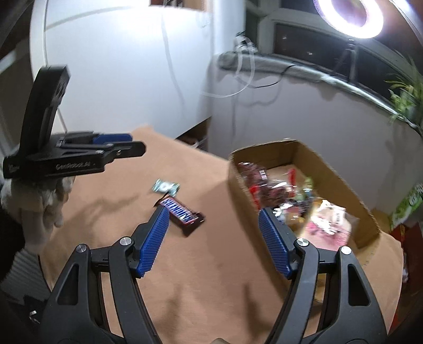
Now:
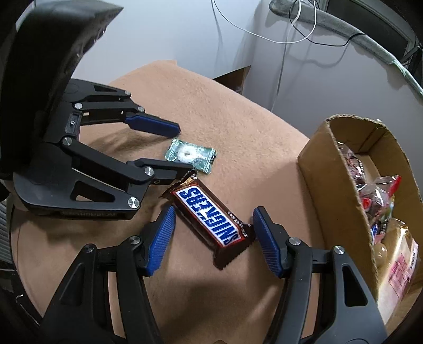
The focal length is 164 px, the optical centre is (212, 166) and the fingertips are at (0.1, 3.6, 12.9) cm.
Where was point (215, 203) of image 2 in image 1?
[179, 204]
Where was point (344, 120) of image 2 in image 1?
[248, 149]
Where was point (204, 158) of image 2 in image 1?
[173, 188]
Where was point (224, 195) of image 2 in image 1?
[184, 201]
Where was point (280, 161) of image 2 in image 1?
[216, 182]
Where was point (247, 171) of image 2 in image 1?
[196, 190]
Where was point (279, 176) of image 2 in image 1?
[215, 190]
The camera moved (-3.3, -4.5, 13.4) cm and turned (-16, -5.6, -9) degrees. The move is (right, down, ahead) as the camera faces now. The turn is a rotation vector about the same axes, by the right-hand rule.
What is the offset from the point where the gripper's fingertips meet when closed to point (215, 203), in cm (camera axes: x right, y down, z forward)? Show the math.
Match in image 1: (179, 204)
Lens distortion: small
Without the rotation = (179, 204) rotated by (16, 5.6, 9) degrees = (194, 153)
Shift in y = 153 - 203 = -50 px
Pixels from centre = 153 - 166 = -13 px
Depth = (focal length * move down - pixels from centre * move ahead) / shift = (164 * (-4.5) - (-13) * 13.4) / (-50) = (-738 - (-174.2)) / (-50) = -563.8 / (-50) = 11.3 cm
Right of the camera = (x - centre x) * depth / focal length = (215 - 212) * 11.3 / 164 = 0.2 cm
Down from the camera = (y - centre y) * depth / focal length = (203 - 166) * 11.3 / 164 = 2.5 cm
Offset = (right, down, depth) - fingertips = (0.2, 2.5, 11.3) - (0.1, 3.6, 12.9) = (0.1, -1.1, -1.6) cm
Between the fingers? maybe
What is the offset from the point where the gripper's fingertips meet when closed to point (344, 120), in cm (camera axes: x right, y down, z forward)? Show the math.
Match in image 1: (248, 149)
Lens distortion: too large to triangulate
Estimated depth ~ 11.3 cm
Right of the camera ~ 12.6 cm
Down from the camera ~ -4.4 cm
Offset = (right, down, depth) - fingertips = (12.6, -4.4, 11.3) - (0.1, 3.6, 12.9) = (12.5, -8.0, -1.6) cm
Between the fingers? no
